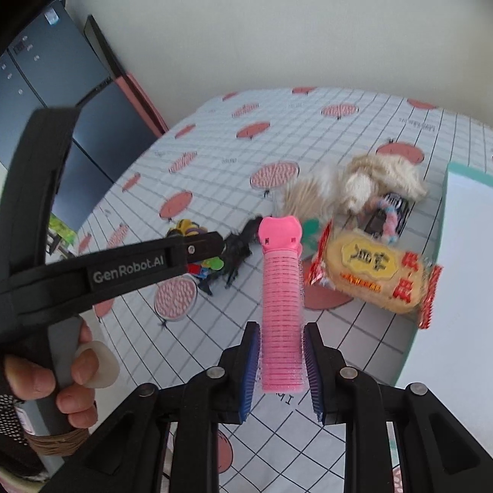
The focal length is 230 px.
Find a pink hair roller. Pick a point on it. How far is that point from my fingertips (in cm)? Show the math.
Where the fingertips would meet: at (280, 331), depth ~ 12.9 cm
Pink hair roller: at (279, 235), depth ~ 14.3 cm
Ahead = object depth - fingertip depth = 14.3 - 12.9 = 1.4 cm
Right of the fingertips ~ 0.0 cm
Down from the fingertips ~ -5.6 cm
Distance = sqrt(ahead**2 + right**2 + down**2) = sqrt(1.4**2 + 0.0**2 + (-5.6)**2) = 5.8 cm
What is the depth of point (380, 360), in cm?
16.6
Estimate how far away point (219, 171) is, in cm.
36.4
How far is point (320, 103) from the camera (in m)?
0.40
